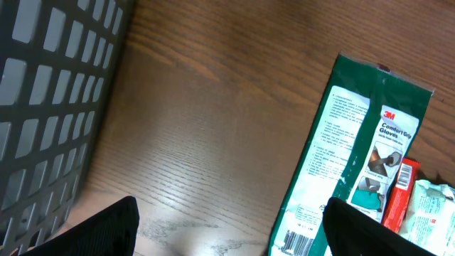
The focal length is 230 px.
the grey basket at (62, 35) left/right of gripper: left
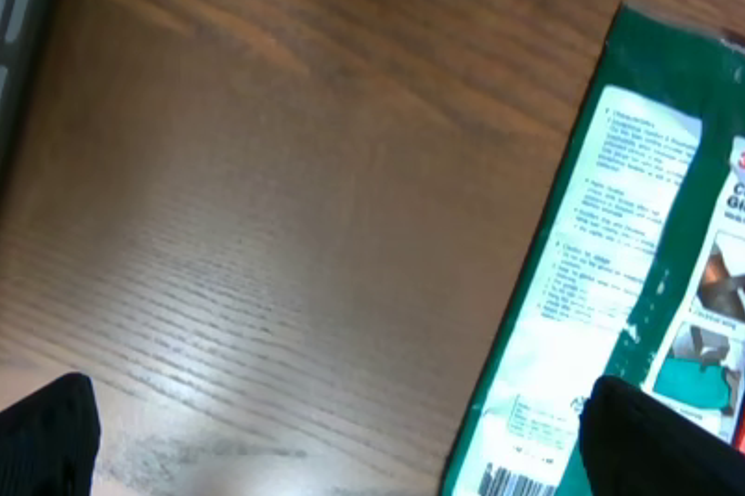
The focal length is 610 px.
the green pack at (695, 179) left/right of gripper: right
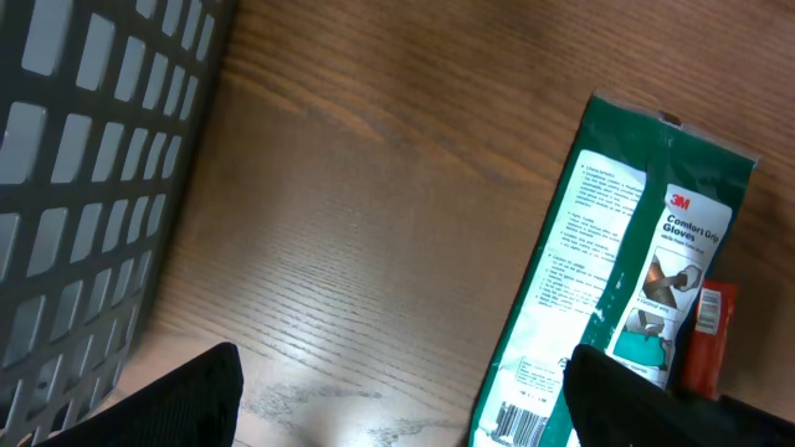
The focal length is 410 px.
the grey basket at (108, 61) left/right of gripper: left
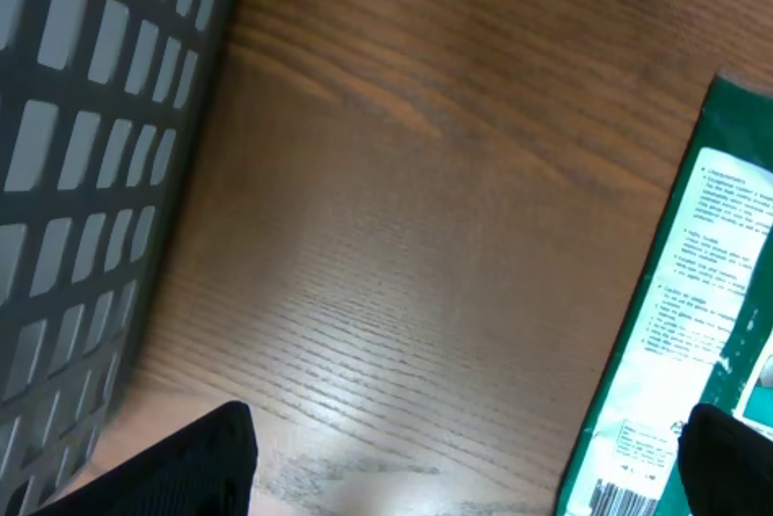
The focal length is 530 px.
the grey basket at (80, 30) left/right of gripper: left
